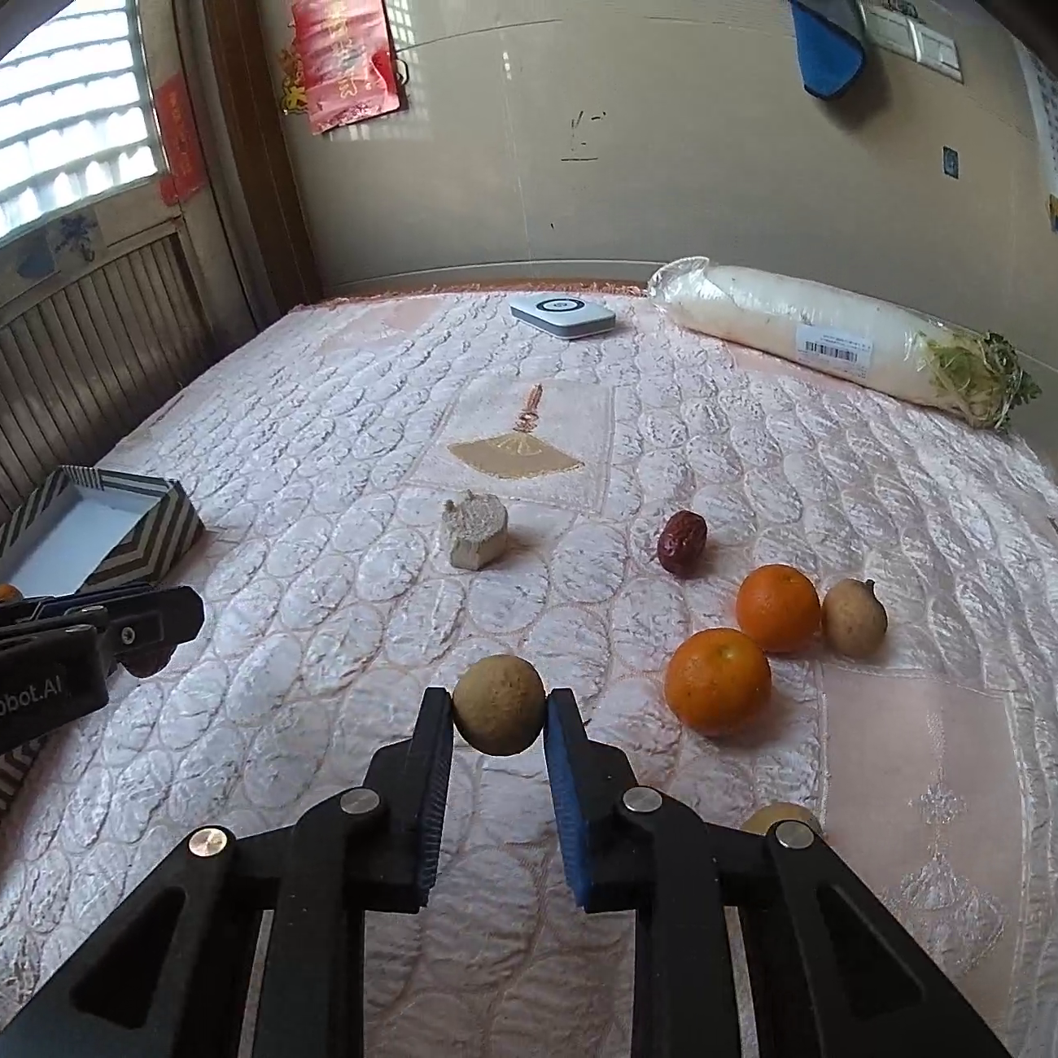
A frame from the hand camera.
In this image, is the pale rough chunk at (477, 519) narrower than 0.052 metres? Reply YES or NO.
YES
What depth would a depth sensor at the camera report for the white radish in m? No need to be exact. Just the number.
0.27
